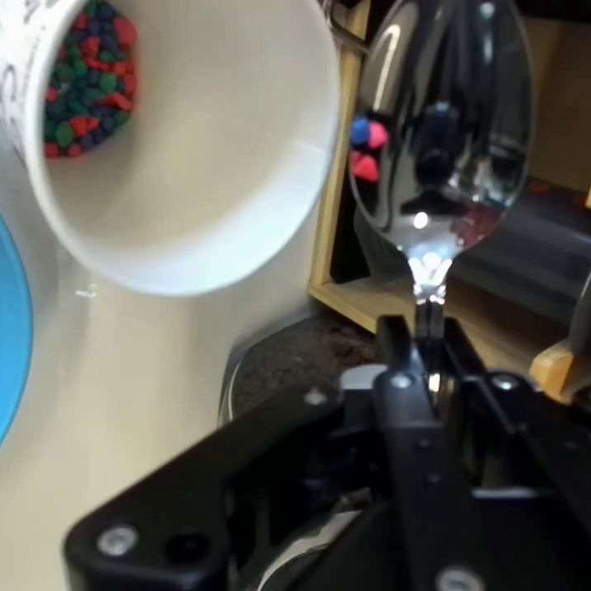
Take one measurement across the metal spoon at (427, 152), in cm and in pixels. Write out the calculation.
Actual span ~ 4.4 cm
Endpoints: (350, 152), (529, 152)
Span in the image = 529 - 350 = 179 px
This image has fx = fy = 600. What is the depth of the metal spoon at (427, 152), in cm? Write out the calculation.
Distance from the camera = focal length * actual span / span in the image = 600 * 4.4 / 179 = 14.7 cm
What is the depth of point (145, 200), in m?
0.215
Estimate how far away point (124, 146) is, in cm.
23.5
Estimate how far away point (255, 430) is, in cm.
10.8
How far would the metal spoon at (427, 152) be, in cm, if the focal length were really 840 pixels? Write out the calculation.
Distance from the camera = focal length * actual span / span in the image = 840 * 4.4 / 179 = 20.6 cm
